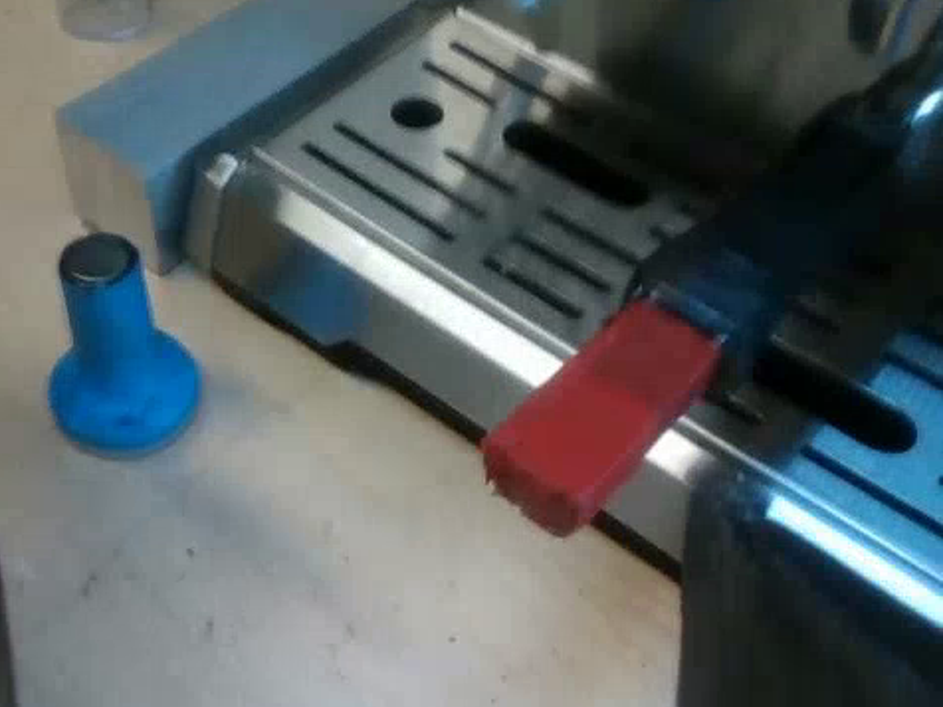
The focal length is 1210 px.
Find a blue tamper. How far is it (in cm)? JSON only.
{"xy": [121, 369], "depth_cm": 40.5}
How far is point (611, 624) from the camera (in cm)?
38.5
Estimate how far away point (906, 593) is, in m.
0.328
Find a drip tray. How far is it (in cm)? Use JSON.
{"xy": [506, 181], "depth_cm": 43.8}
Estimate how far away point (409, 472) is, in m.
0.423
